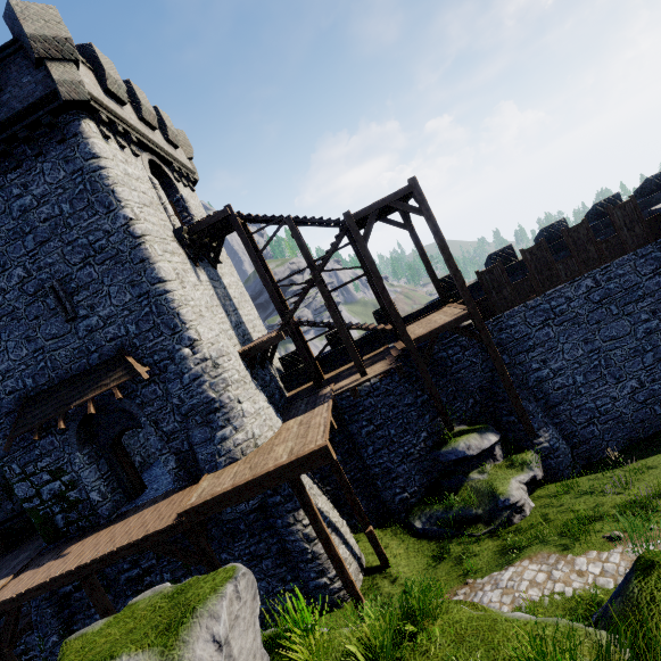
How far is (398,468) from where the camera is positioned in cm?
1561

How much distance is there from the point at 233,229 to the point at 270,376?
7.79m

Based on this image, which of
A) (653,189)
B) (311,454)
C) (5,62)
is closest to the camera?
(311,454)

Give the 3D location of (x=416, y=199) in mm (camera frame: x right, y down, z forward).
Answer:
(3517, -5349, 14831)

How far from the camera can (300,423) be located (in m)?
13.9

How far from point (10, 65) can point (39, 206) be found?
4604 mm

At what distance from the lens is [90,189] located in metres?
12.8

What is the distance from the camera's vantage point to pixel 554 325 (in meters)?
16.4

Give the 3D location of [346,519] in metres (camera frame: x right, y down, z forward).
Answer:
(0.65, 7.90, 15.45)

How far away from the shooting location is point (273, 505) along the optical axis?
13143 mm

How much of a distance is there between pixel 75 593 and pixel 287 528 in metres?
9.10

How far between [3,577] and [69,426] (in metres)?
5.85

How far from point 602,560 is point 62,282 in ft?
63.1

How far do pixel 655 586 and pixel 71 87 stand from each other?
744 inches

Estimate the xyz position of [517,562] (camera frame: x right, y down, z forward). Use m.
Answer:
(5.62, 7.00, 11.28)

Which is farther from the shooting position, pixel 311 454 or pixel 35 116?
pixel 35 116

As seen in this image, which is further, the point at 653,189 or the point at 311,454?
the point at 653,189

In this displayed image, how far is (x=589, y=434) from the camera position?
17.0 m

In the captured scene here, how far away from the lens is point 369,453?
1574 centimetres

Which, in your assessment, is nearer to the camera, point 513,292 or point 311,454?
point 311,454

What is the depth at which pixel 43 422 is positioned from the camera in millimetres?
13244

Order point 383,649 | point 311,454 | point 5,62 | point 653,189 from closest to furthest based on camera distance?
1. point 383,649
2. point 311,454
3. point 5,62
4. point 653,189

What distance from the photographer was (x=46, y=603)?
46.0 feet
